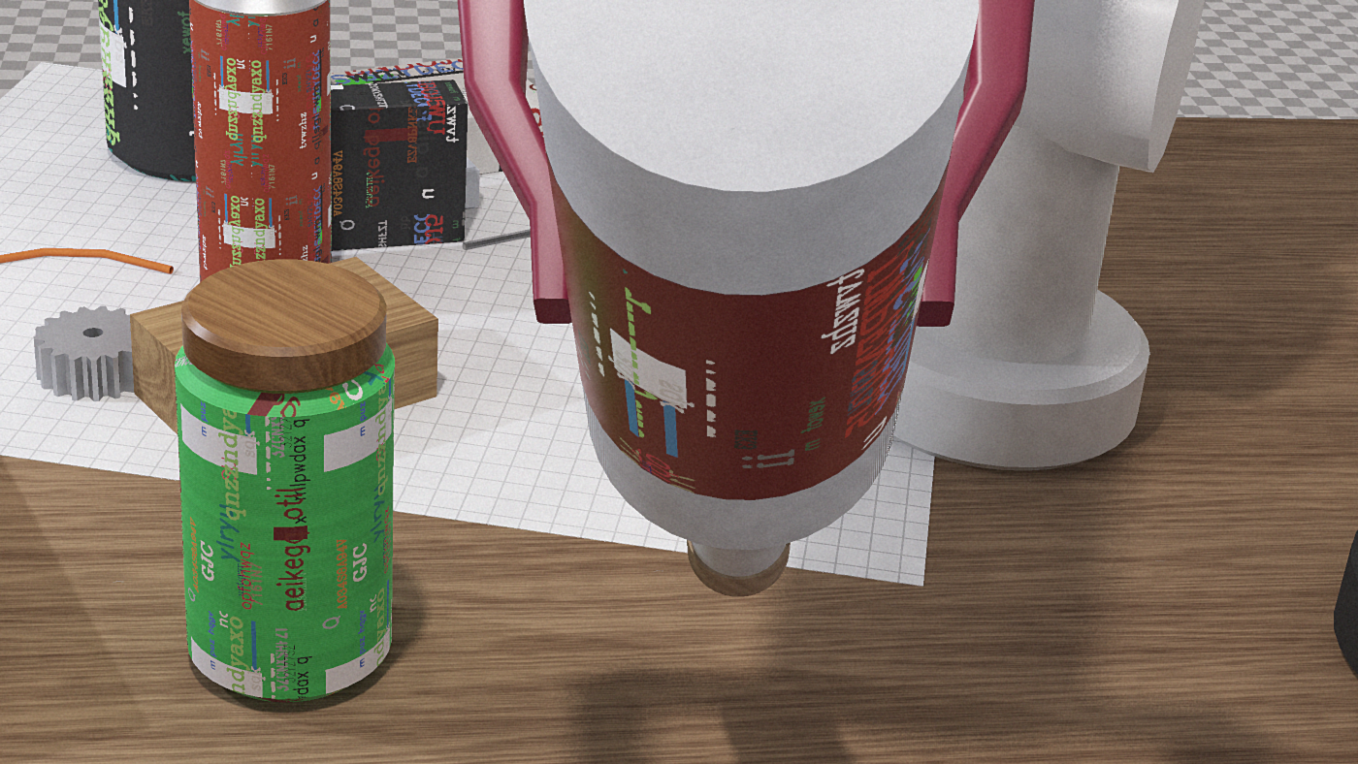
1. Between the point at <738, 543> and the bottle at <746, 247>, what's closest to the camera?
The nearer one is the bottle at <746, 247>.
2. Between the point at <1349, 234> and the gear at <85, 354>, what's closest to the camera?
The nearer one is the gear at <85, 354>.
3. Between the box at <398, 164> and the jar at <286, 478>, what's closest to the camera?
The nearer one is the jar.
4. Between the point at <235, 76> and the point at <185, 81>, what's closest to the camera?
The nearer one is the point at <235, 76>.
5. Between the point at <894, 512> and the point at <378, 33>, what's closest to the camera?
The nearer one is the point at <894, 512>.
